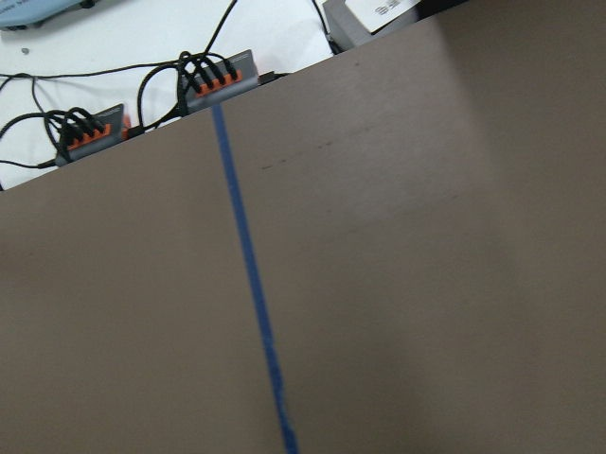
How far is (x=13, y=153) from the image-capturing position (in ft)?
1.942

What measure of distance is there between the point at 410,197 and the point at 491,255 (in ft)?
0.248

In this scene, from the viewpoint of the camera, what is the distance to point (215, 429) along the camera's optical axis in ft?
1.145

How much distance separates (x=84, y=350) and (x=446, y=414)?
0.309 m

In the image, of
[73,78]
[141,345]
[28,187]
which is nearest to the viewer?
[141,345]

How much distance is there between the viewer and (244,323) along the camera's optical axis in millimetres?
362

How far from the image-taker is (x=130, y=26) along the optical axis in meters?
0.595

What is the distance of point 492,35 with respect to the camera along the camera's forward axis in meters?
0.365

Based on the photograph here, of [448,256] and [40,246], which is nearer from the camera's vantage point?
[448,256]

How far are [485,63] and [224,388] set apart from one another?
0.341 metres

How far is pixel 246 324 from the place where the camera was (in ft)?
1.187

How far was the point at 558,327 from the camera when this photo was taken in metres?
0.309

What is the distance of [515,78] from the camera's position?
1.158 ft

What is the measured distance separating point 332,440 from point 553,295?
0.633 ft

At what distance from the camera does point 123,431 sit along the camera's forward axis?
1.201 feet

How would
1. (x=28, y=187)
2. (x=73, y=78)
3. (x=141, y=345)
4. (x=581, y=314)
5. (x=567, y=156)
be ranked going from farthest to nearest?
1. (x=73, y=78)
2. (x=28, y=187)
3. (x=141, y=345)
4. (x=567, y=156)
5. (x=581, y=314)

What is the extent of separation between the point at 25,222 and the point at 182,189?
0.173 meters

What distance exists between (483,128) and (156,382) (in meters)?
0.341

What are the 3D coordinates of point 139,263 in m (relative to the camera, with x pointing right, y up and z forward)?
(-0.149, -0.034, 0.397)

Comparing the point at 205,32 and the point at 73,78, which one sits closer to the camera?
the point at 205,32

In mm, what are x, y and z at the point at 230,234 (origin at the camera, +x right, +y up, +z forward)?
(-64, -7, 382)

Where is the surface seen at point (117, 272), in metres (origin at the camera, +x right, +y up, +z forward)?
(-0.170, -0.043, 0.400)

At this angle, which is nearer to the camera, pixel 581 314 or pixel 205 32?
pixel 581 314
